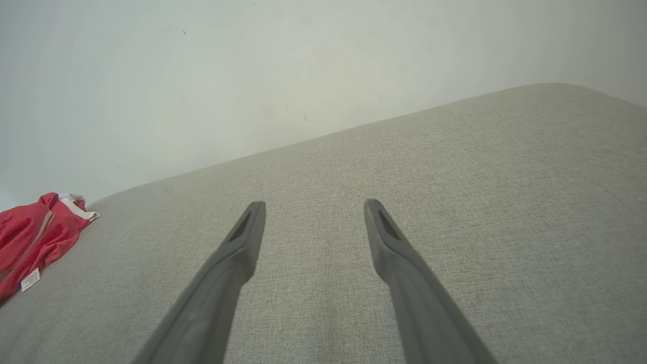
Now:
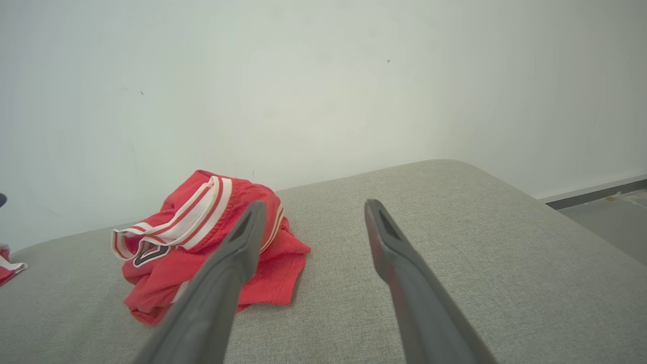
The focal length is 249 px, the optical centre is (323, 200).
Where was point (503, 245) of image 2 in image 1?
out of view
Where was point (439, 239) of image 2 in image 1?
[571, 175]
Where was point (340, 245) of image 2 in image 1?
[428, 185]
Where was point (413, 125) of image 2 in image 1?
[504, 41]
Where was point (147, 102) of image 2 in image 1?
[192, 41]
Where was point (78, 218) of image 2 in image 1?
[143, 172]
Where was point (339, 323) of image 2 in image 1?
[441, 278]
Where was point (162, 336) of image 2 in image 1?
on the gripper
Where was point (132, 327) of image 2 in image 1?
[196, 272]
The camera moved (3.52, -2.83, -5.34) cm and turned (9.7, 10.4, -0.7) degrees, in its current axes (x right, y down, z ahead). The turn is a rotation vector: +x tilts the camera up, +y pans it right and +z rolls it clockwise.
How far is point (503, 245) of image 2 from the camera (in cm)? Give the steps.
Same point in image 1: out of view, so can't triangulate
Depth by eye ≈ 27.5 cm
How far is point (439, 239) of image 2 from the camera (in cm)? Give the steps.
Same point in image 1: (571, 175)
Lens distortion: too large to triangulate
Depth by eye ≈ 29.7 cm
